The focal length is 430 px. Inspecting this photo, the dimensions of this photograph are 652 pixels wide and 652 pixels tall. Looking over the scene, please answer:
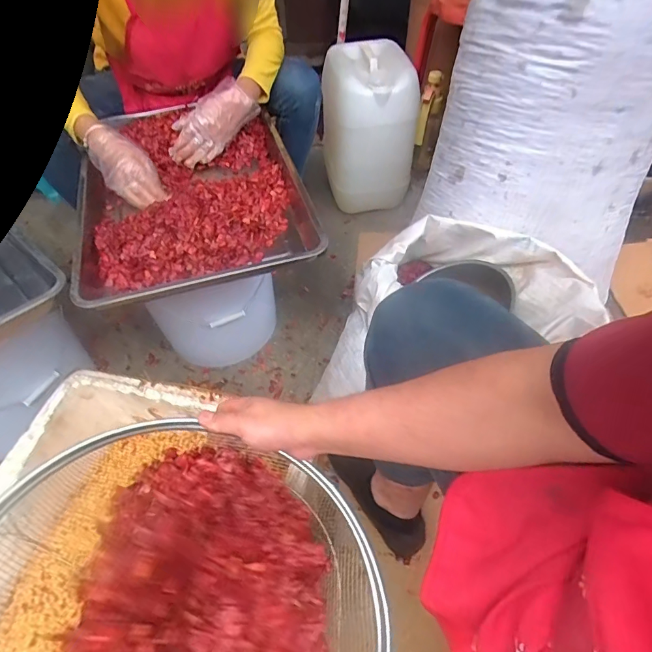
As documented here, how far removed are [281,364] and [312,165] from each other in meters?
0.784

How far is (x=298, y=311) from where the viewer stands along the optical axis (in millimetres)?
1184

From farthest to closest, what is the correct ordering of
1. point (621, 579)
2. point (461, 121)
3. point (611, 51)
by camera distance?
point (461, 121) > point (611, 51) > point (621, 579)

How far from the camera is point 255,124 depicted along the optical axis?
91.9 centimetres

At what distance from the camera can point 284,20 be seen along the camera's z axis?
1736mm

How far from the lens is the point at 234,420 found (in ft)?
1.454

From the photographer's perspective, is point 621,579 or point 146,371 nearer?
point 621,579

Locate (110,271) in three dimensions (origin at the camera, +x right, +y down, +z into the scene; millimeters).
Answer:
(-348, -88, 691)

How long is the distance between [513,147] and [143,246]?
76.8 cm

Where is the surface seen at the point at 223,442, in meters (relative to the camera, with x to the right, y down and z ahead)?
(-0.121, 0.137, 0.505)

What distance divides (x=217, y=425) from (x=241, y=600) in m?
0.169

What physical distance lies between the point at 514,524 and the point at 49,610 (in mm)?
600

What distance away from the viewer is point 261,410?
43.7 centimetres

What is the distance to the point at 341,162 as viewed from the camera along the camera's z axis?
1.216 metres

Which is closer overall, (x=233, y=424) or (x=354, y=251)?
(x=233, y=424)

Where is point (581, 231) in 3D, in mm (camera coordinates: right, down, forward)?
(602, -223, 1006)

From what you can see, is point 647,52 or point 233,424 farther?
point 647,52

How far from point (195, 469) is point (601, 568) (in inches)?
14.91

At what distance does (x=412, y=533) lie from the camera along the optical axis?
73.8 centimetres

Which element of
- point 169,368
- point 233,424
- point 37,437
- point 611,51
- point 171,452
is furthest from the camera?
point 169,368

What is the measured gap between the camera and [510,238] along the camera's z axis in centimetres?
88.2

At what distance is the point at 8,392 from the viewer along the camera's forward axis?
29.91 inches

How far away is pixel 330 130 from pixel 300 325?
1.824 feet
